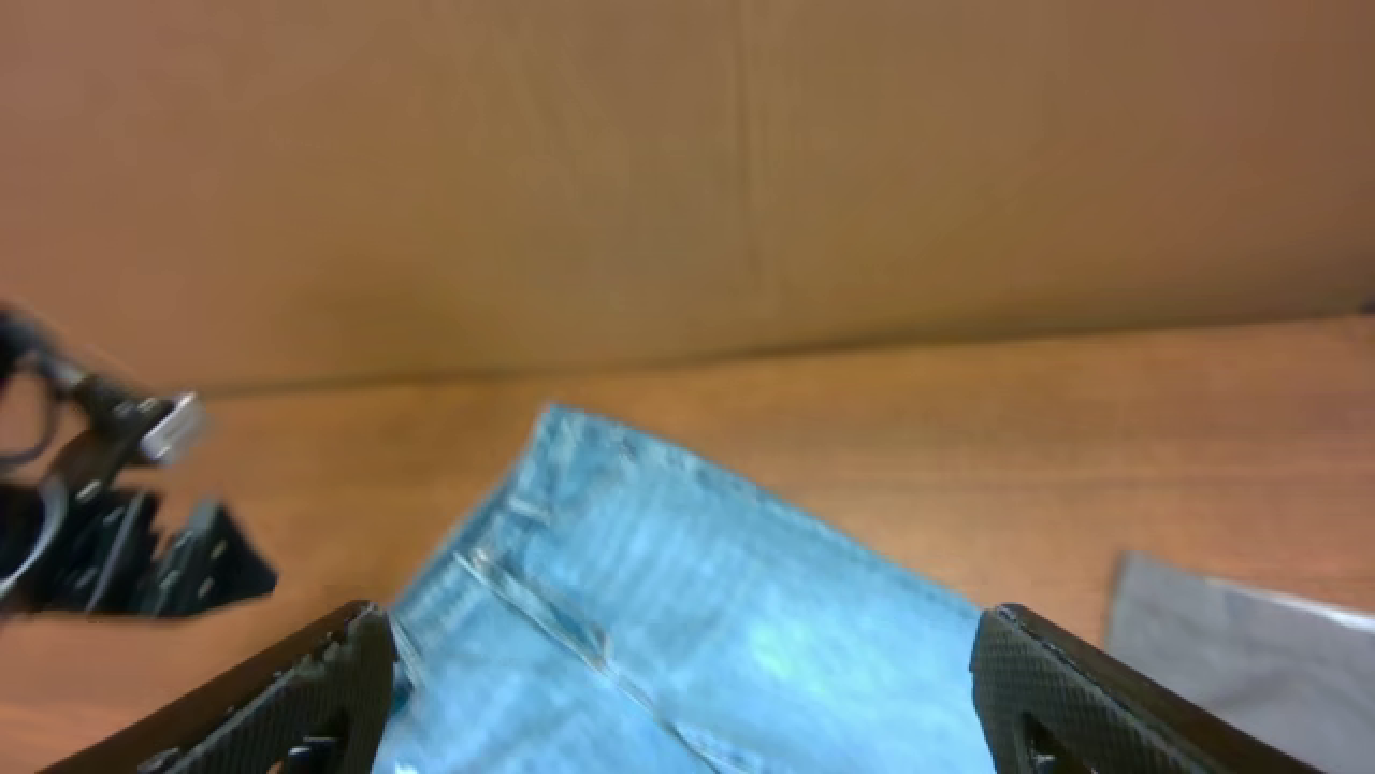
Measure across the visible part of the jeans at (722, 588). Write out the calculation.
True span ≈ 49.8 cm
Endpoints: (408, 590), (939, 588)
Apparent span = √((939 - 408)² + (590 - 588)²) = 531 px
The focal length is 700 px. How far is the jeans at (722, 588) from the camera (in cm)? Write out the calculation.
Distance = focal length × true span / apparent span = 700 × 49.8 / 531 = 65.6 cm
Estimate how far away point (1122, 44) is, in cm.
46.1
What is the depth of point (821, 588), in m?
0.609
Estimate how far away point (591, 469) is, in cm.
73.0
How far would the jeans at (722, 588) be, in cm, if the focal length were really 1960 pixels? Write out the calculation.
Distance = focal length × true span / apparent span = 1960 × 49.8 / 531 = 183.8 cm
